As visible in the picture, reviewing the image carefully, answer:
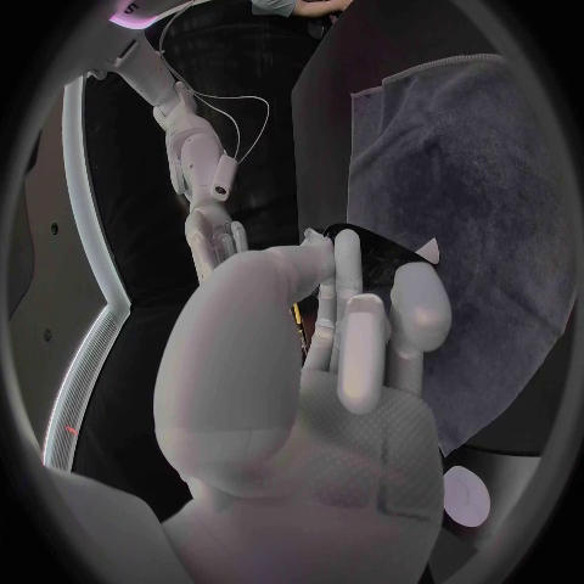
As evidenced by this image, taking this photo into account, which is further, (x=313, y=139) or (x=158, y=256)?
(x=158, y=256)

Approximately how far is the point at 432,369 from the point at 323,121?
42.2cm

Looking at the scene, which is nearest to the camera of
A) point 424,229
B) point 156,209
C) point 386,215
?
point 424,229

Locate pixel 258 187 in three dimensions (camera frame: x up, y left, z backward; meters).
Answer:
(0.542, 0.231, -0.969)

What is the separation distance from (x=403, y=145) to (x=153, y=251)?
4.962 feet

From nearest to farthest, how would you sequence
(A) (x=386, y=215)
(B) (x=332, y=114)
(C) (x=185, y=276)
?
(A) (x=386, y=215)
(B) (x=332, y=114)
(C) (x=185, y=276)

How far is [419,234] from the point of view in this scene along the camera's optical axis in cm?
14.6

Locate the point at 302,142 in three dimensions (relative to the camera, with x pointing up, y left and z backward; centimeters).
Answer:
(38.2, -2.5, -44.4)

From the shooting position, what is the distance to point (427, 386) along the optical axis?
5.93 inches

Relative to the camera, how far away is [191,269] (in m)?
1.156

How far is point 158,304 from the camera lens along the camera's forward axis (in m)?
1.135

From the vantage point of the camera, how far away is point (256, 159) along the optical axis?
2.892 ft

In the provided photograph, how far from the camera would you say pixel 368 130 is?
17.8cm

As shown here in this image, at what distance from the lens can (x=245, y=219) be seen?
3.450 ft

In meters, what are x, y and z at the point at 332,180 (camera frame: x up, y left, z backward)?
(0.194, -0.082, -0.321)

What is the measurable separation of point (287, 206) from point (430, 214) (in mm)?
1040

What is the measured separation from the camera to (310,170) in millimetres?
432

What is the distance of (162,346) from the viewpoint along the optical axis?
91.8 centimetres

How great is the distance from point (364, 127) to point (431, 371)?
27.7 cm

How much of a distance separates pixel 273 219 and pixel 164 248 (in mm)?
862

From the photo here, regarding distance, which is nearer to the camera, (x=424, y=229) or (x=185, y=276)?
(x=424, y=229)

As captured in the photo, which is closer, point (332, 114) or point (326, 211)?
point (332, 114)
